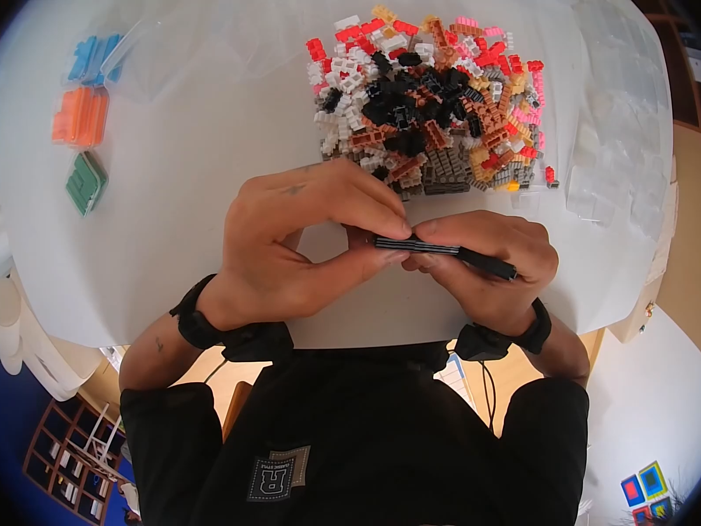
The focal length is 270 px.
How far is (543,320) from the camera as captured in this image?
0.185 m

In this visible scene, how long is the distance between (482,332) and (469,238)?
5.41 inches

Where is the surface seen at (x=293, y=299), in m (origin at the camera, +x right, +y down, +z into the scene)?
(-0.028, 0.018, 0.130)

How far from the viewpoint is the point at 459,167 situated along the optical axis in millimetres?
170

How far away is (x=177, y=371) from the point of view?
0.205m

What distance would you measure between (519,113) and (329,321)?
0.230 m

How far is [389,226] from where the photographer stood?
0.391 ft

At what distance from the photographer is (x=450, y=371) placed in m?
1.366

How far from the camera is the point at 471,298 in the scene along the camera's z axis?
147mm

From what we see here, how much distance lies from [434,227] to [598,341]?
2.537m

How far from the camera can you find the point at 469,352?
0.219 m

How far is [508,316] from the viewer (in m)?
0.154

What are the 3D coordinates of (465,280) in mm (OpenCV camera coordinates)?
(66, 10, 144)

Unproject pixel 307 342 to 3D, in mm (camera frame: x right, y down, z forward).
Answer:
(-38, 71, 232)

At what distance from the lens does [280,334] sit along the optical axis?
19.7 centimetres
